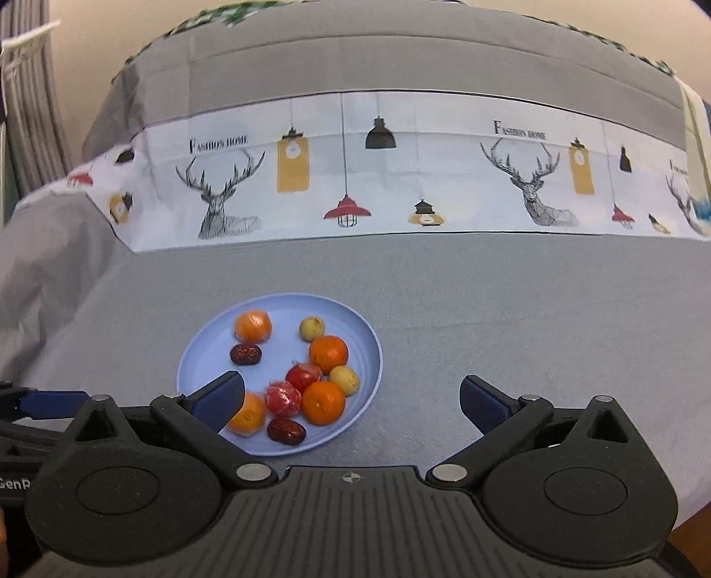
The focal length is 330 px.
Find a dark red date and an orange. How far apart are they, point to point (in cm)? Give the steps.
Dark red date: pixel (287, 432), depth ≈ 24.6 cm
Orange: pixel (322, 400), depth ≈ 25.8 cm
Difference in the image plane ≈ 3.7 cm
Depth difference = 25.8 - 24.6 = 1.2 cm
Straight-line distance = sqrt(difference in the image plane^2 + depth difference^2) = sqrt(3.7^2 + 1.2^2) = 3.9 cm
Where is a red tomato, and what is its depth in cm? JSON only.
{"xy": [282, 398], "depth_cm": 26.0}
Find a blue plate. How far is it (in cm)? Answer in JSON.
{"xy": [205, 358], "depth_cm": 32.4}
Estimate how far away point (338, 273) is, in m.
0.45
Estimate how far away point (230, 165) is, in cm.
59.2
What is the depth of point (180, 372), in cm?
28.7
